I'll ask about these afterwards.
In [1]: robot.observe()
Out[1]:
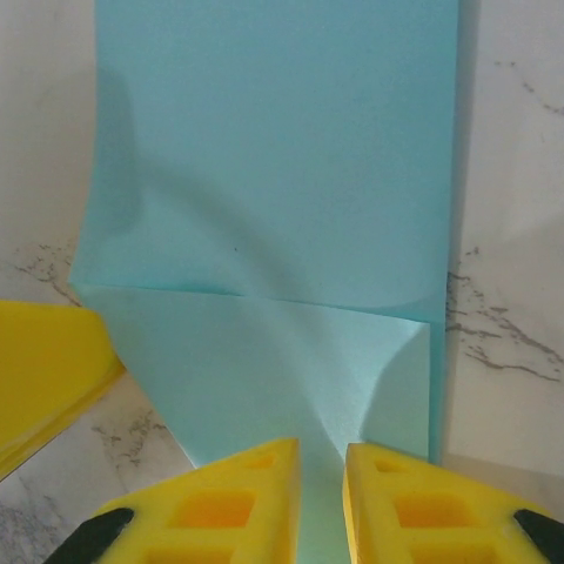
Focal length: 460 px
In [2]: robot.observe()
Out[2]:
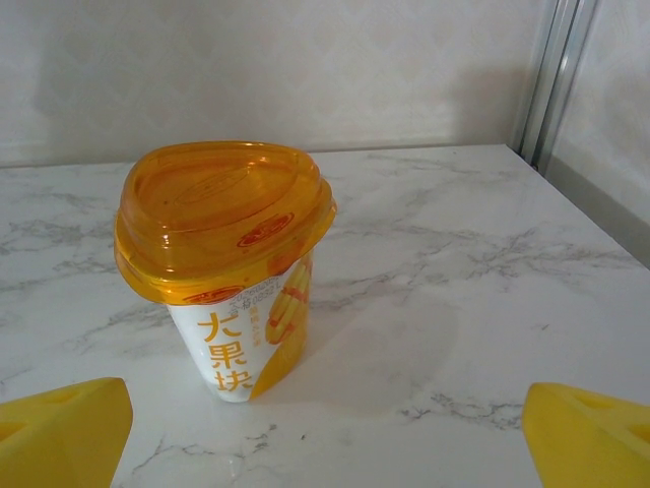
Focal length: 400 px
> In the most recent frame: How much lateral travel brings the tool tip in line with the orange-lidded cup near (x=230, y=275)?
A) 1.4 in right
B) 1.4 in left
B)
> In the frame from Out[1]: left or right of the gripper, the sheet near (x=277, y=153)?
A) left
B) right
A)
